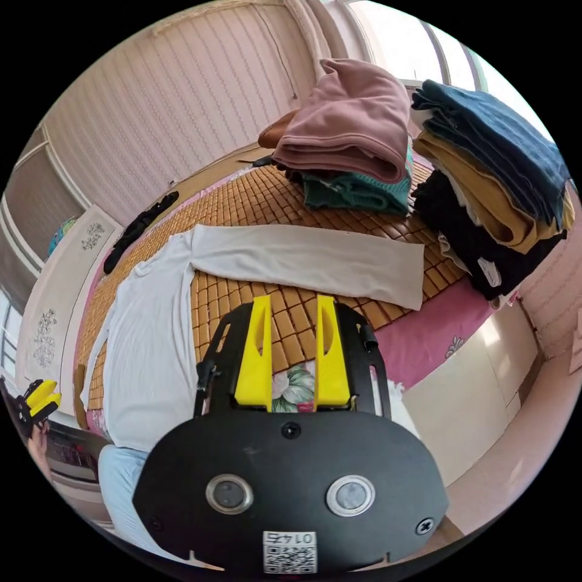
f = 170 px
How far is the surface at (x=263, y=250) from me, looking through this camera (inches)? 13
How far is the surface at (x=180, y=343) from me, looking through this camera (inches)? 10
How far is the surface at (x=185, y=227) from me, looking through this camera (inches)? 21
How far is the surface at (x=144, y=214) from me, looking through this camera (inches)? 32
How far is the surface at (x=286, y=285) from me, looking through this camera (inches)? 11
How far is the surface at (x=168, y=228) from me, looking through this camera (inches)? 24
